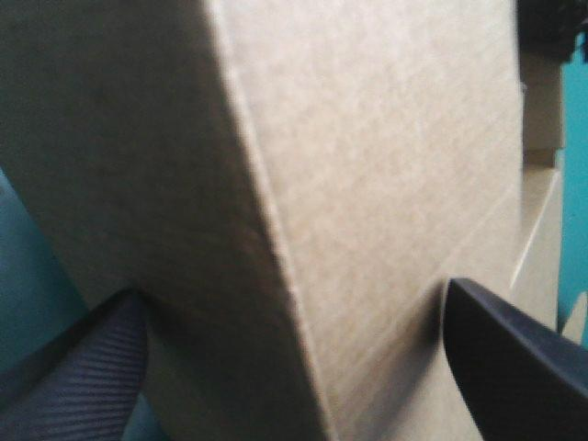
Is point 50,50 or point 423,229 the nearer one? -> point 50,50
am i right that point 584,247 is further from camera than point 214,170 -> yes
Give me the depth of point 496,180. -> 16.5 cm
